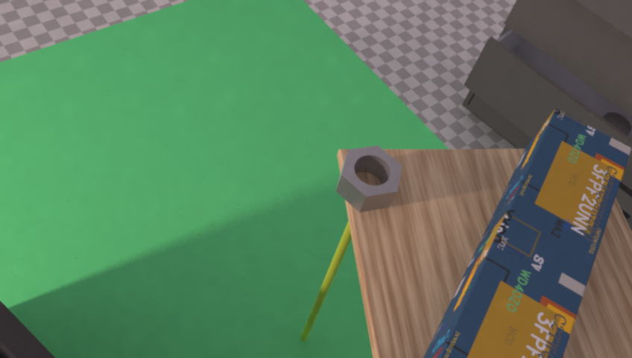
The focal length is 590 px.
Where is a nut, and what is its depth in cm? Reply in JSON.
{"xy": [375, 167], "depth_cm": 34.5}
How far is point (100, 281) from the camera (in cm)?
57.7
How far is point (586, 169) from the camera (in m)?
0.325
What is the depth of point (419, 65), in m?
1.735
